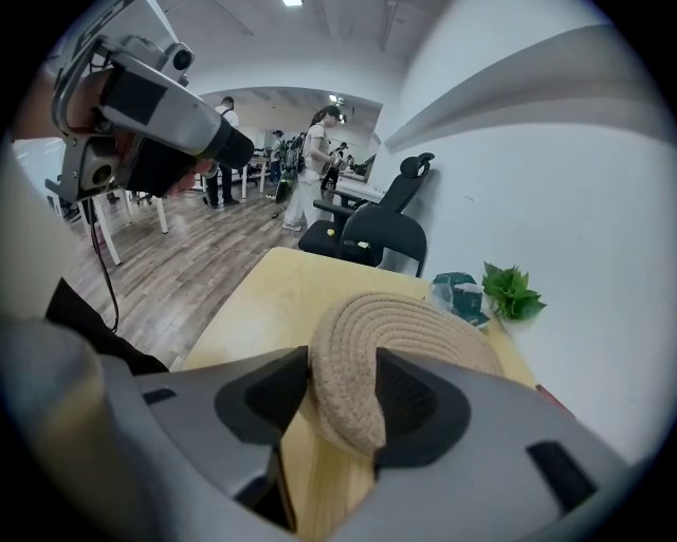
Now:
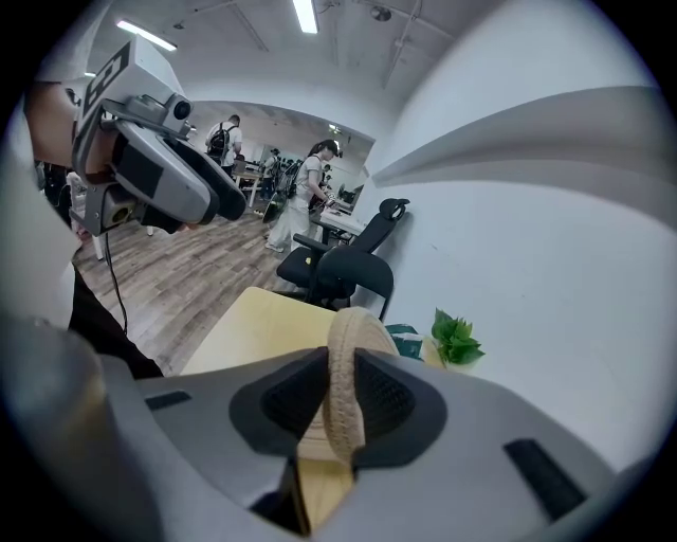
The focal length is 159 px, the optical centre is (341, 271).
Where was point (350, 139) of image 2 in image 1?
[354, 109]
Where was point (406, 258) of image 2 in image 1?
[437, 217]
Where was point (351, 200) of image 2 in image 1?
[364, 172]
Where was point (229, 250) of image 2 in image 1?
[246, 234]
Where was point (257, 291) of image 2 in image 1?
[284, 251]
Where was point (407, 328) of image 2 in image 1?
[466, 278]
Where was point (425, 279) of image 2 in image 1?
[464, 234]
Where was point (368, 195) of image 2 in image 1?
[383, 162]
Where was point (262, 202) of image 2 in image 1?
[273, 186]
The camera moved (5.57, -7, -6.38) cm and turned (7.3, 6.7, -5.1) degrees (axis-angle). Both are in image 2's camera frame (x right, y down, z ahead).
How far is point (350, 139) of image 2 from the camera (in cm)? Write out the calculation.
Match in image 1: (354, 109)
Lens distortion: too large to triangulate
Depth by eye: about 392.5 cm
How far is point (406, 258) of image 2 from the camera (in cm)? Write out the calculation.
Match in image 1: (437, 217)
Lens distortion: too large to triangulate
Depth by eye: about 89.0 cm
